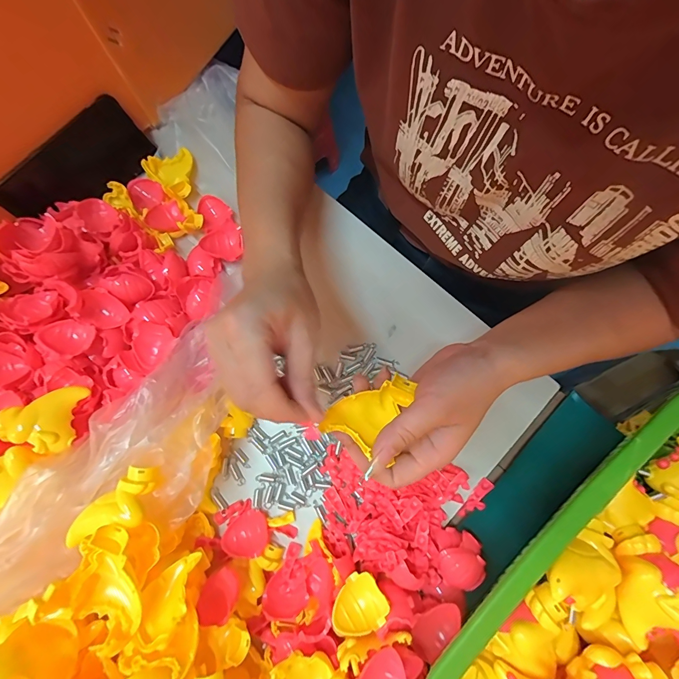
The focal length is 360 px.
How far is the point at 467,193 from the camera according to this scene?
290 mm

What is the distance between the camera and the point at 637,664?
25.7 centimetres

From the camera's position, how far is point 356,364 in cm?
37.7

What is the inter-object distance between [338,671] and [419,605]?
0.083 m

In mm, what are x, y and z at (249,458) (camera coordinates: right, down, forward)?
(-91, 120, 361)

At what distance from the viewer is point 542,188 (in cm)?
25.0

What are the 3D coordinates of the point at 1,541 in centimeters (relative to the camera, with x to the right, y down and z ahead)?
(-25.9, 15.5, 27.3)

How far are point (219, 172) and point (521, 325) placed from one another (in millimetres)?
381

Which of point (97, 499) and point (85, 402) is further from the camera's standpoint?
point (85, 402)

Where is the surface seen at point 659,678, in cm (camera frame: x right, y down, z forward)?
(22.1, 23.5, 24.7)

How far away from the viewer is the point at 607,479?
265 millimetres

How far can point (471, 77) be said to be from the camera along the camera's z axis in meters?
0.230

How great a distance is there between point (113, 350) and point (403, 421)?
0.292 m

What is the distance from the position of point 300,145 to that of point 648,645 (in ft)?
1.591

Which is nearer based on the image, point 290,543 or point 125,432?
point 125,432

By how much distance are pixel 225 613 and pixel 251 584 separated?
0.119ft

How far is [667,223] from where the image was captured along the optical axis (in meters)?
0.209

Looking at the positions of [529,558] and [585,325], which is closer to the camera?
[529,558]

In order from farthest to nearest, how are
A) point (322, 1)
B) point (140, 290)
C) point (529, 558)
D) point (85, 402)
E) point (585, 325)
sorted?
point (140, 290), point (85, 402), point (585, 325), point (529, 558), point (322, 1)

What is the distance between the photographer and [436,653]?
11.47 inches

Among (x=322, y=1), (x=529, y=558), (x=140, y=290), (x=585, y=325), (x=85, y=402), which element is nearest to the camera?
(x=322, y=1)

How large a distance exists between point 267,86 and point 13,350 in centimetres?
34.0

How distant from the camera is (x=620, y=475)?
0.864 ft
